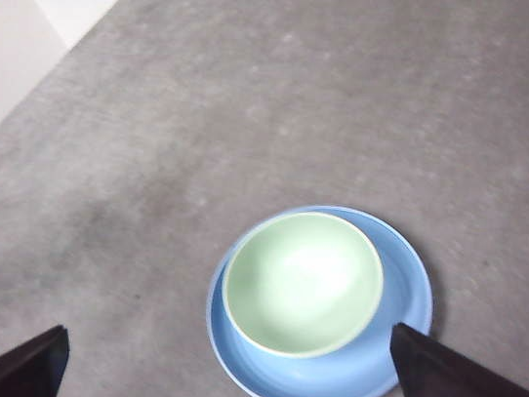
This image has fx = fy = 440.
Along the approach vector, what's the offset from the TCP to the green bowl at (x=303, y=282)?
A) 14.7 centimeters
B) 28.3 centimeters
B
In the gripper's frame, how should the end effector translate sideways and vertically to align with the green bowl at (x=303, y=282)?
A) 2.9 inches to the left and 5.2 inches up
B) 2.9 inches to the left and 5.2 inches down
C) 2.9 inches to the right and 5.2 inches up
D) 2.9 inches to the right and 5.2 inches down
D
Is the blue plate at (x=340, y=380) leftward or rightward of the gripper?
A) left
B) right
B
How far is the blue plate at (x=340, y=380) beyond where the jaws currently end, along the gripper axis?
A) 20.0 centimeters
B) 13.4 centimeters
A
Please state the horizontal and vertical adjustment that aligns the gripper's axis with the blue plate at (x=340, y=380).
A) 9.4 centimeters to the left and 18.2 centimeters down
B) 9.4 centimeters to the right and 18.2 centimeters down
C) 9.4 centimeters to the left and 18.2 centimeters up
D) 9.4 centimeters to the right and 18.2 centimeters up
B
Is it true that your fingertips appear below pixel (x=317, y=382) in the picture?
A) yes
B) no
B
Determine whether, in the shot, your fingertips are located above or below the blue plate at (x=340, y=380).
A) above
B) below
A
